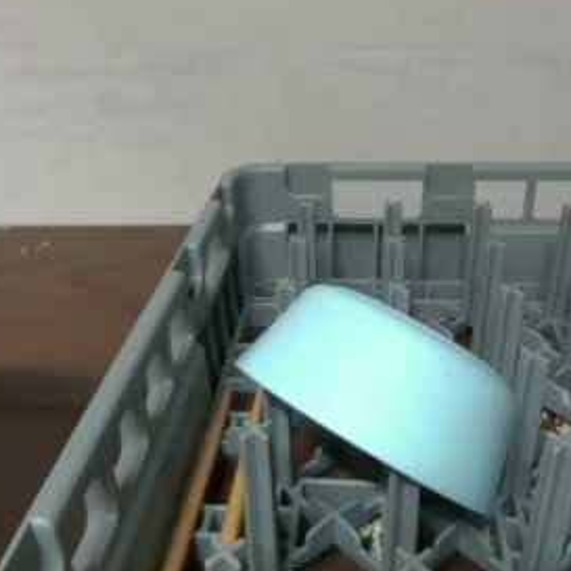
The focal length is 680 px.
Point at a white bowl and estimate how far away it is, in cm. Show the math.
Pixel: (344, 358)
Endpoints: (277, 320), (504, 453)
Size in pixels = √((504 - 277)² + (453 - 320)²) = 263 px
Real size ≈ 9.8 cm
Depth = focal length · real size / size in pixels = 680 · 9.8 / 263 = 25.3 cm
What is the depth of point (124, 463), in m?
0.247
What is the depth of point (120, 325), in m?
0.482
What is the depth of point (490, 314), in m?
0.385
